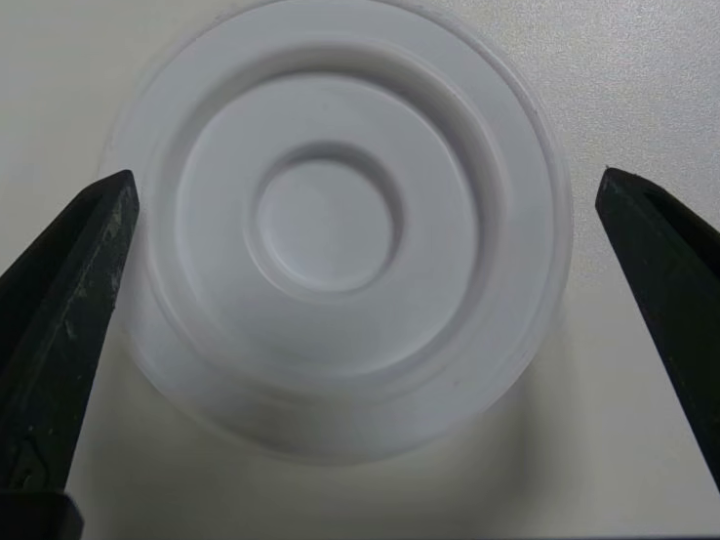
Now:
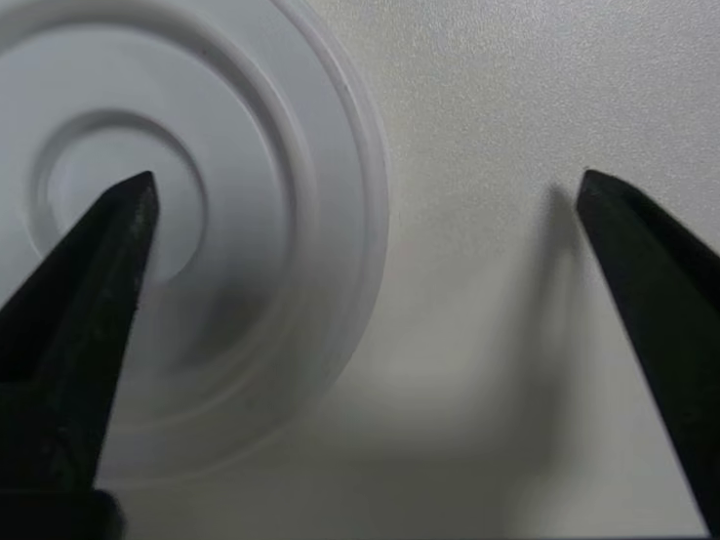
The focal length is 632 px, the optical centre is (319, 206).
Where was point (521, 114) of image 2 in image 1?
[654, 139]
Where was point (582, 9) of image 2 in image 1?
[700, 49]
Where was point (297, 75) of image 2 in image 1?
[491, 104]
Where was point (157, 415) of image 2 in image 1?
[369, 401]
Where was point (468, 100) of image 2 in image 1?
[606, 129]
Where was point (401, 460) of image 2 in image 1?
[564, 458]
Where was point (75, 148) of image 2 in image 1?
[282, 179]
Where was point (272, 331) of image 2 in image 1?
[472, 321]
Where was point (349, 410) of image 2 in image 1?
[513, 411]
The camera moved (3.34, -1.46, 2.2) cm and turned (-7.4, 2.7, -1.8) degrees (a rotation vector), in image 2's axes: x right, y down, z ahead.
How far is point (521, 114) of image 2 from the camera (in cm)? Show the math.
Same point in image 1: (654, 139)
Lens distortion: small
With the camera's turn undone = (654, 139) rotated by (7.4, -2.7, 1.8) degrees = (626, 68)
Parallax in x = 626 - 521 = 105 px
Pixels from centre = 626 - 319 = 307 px
Depth = (focal length * move right - pixels from centre * move ahead) / parallax = (632 * 3.34 - 307 * 2.2) / 105 = (2110.88 - 675.4) / 105 = 1435.48 / 105 = 13.7 cm
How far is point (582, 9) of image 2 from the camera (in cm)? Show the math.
Same point in image 1: (700, 49)
Lens distortion: small
With the camera's turn undone = (700, 49) rotated by (7.4, -2.7, 1.8) degrees = (681, -23)
Parallax in x = 681 - 582 = 99 px
Pixels from centre = 681 - 319 = 362 px
Depth = (focal length * move right - pixels from centre * move ahead) / parallax = (632 * 3.34 - 362 * 2.2) / 99 = (2110.88 - 796.4) / 99 = 1314.48 / 99 = 13.3 cm
